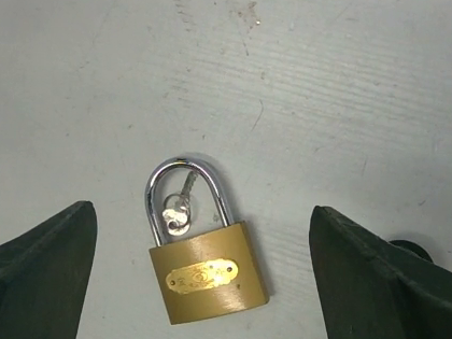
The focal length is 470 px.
Operator: Longest visible extent of the padlock at (206, 266)?
Robot: 0.100 m
